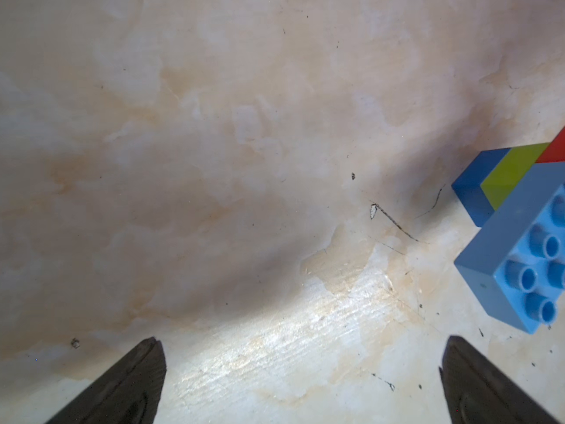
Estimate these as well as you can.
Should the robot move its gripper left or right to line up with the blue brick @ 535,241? right
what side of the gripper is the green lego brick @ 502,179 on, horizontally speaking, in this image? right
